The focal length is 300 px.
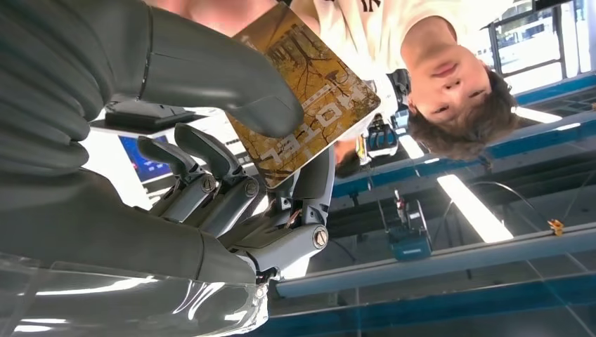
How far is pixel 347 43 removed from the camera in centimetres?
69.3

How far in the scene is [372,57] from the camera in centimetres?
70.3

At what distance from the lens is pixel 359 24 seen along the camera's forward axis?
0.663m

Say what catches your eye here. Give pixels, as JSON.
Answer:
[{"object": "room key", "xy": [305, 98]}]
